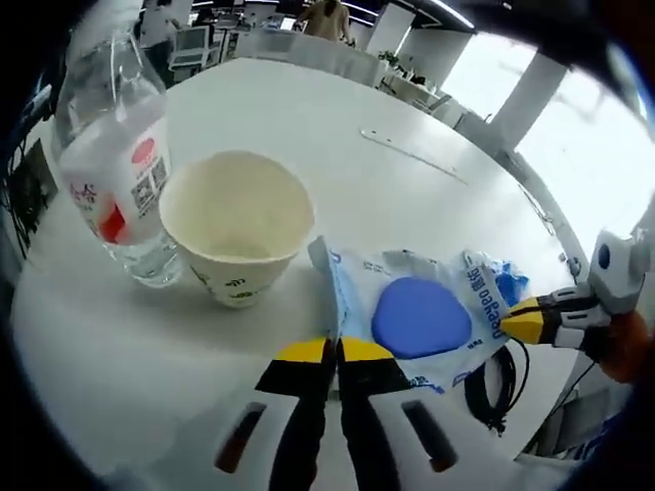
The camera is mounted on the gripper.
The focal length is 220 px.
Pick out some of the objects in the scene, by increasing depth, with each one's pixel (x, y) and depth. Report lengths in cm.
- blue plastic wrapper: [513, 285], 24.3 cm
- white chair: [445, 98], 209.2 cm

